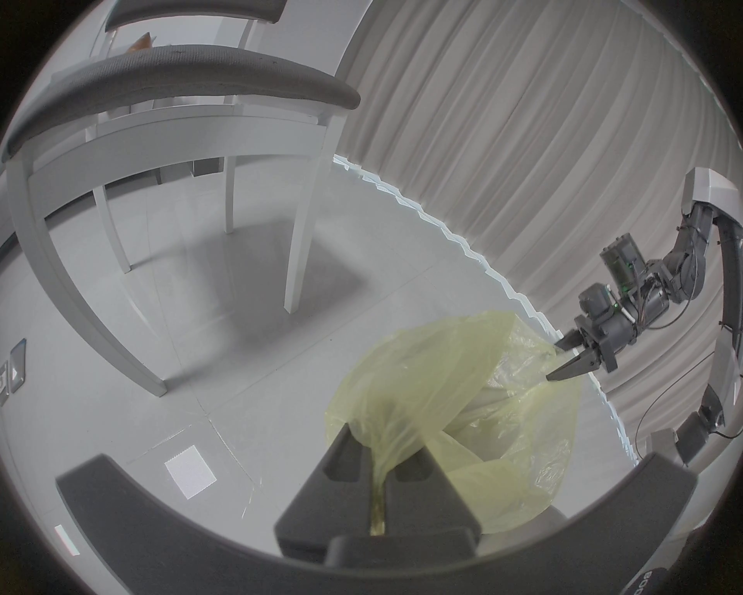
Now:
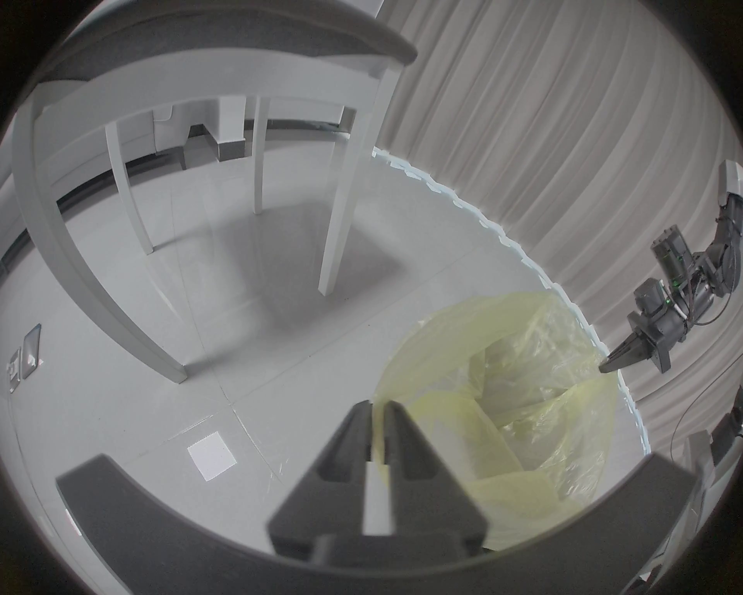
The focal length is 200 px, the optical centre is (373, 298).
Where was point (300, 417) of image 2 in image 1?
[269, 424]
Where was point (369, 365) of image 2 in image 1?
[331, 376]
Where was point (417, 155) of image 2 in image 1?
[387, 170]
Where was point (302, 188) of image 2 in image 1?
[272, 205]
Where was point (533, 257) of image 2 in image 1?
[497, 268]
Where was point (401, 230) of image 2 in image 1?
[365, 247]
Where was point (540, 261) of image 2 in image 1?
[504, 272]
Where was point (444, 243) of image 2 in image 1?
[408, 258]
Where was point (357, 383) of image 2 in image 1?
[320, 393]
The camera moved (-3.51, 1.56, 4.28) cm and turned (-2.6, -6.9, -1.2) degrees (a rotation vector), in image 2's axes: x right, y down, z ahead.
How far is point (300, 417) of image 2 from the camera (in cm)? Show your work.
Same point in image 1: (269, 424)
Lens distortion: too large to triangulate
Estimated depth ≈ 28.2 cm
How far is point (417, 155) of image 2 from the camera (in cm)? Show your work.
Same point in image 1: (387, 170)
Lens distortion: too large to triangulate
Estimated depth ≈ 128.6 cm
